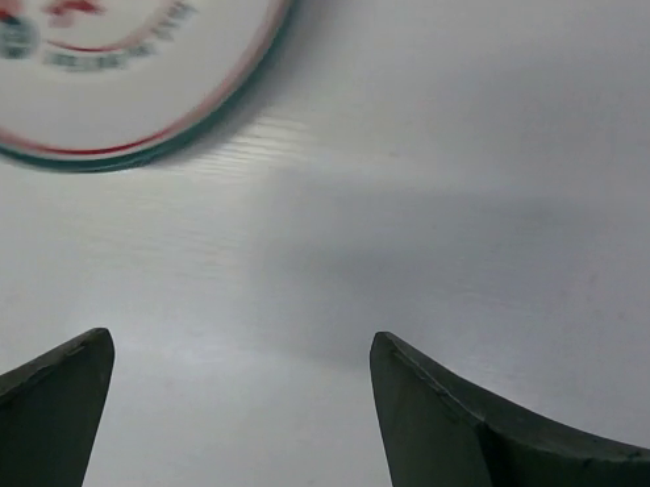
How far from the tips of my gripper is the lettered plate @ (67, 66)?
Looks like 0.159 metres.
